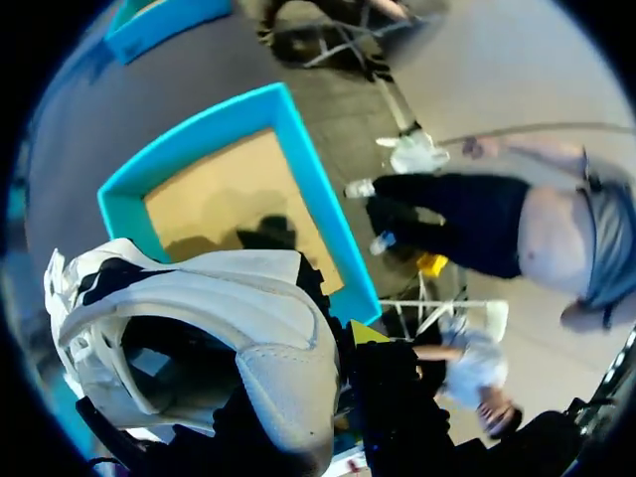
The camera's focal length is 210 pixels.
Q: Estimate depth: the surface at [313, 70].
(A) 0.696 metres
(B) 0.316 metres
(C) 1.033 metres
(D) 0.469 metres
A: (C) 1.033 metres
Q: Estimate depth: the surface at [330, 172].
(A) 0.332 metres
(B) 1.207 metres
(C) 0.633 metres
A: (B) 1.207 metres
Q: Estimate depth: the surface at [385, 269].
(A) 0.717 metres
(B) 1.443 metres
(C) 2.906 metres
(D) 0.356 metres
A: (B) 1.443 metres
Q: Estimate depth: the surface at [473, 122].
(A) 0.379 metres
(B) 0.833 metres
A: (B) 0.833 metres
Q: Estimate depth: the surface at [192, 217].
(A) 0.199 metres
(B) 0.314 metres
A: (B) 0.314 metres
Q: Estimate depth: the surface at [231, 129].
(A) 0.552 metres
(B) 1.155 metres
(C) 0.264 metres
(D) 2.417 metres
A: (C) 0.264 metres
